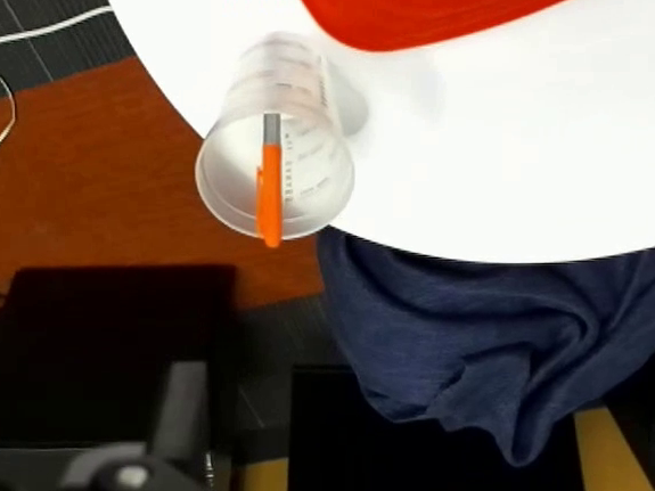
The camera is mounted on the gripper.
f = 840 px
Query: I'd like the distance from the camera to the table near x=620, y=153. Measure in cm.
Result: Approx. 62.7 cm
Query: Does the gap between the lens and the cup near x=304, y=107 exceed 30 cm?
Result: Yes
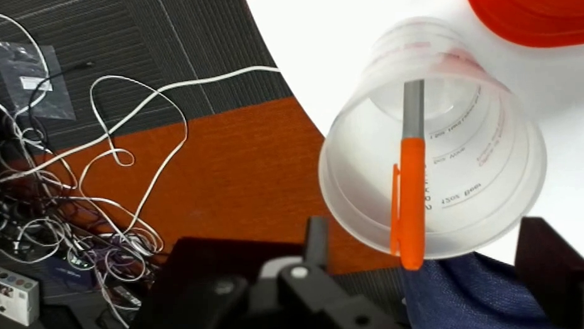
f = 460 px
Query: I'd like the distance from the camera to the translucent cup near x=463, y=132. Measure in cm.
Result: Approx. 25.2 cm
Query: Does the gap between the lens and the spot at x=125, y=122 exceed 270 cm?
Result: No
